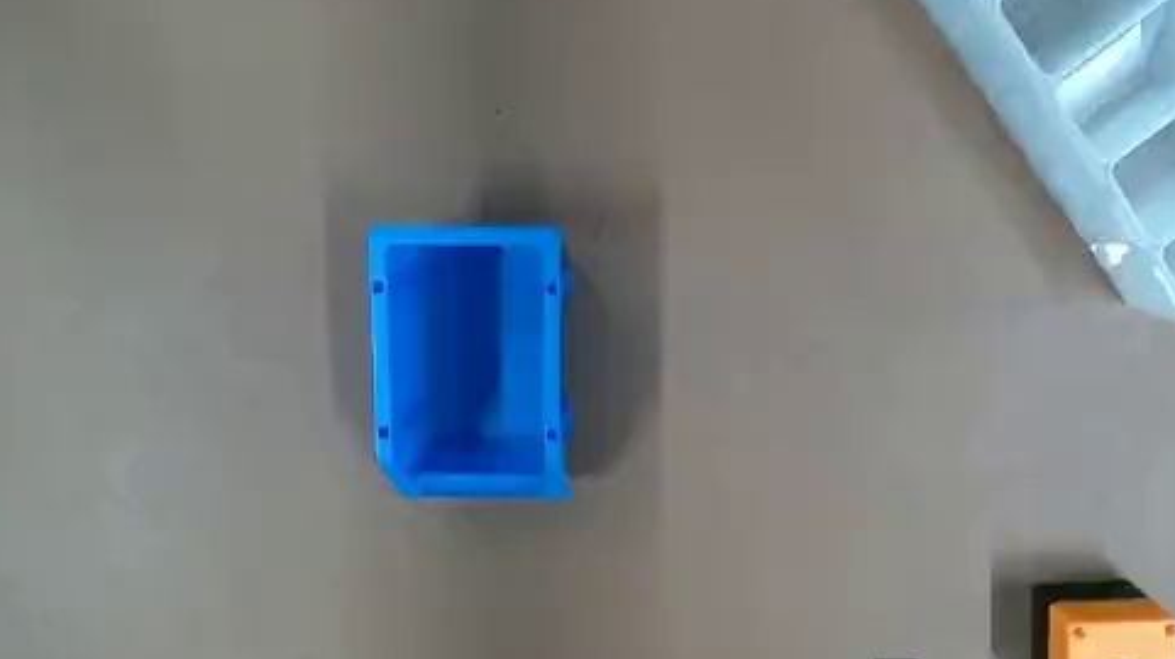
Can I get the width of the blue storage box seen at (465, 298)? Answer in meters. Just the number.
0.113
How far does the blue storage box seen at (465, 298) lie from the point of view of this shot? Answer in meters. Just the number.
0.633
